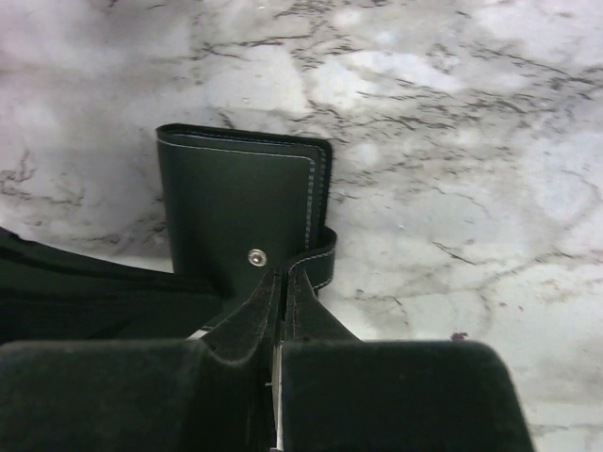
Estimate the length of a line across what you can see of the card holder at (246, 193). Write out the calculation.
Actual span ≈ 7.3 cm
Opposite edges: (167, 220), (325, 213)
Apparent span = √((325 − 167)² + (220 − 213)²) = 158 px
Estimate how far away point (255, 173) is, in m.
0.15
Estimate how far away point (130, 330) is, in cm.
14.8
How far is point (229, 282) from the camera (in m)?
0.18
